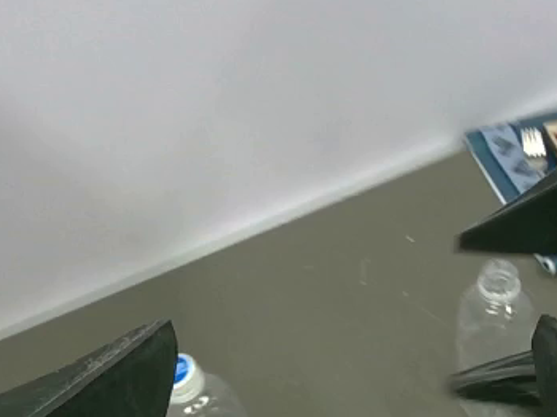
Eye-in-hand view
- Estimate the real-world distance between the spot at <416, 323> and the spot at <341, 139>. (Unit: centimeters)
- It's about 28.8 centimeters.
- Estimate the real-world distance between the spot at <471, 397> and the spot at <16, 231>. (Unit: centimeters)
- It's about 63.8 centimeters.
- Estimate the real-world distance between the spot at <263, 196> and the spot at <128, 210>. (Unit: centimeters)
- It's about 18.0 centimeters.
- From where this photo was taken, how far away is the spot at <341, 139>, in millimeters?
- 859 millimeters, roughly.
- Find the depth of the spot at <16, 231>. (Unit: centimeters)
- It's about 76.8 centimeters away.
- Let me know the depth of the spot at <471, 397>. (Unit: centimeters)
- Roughly 27.0 centimeters.
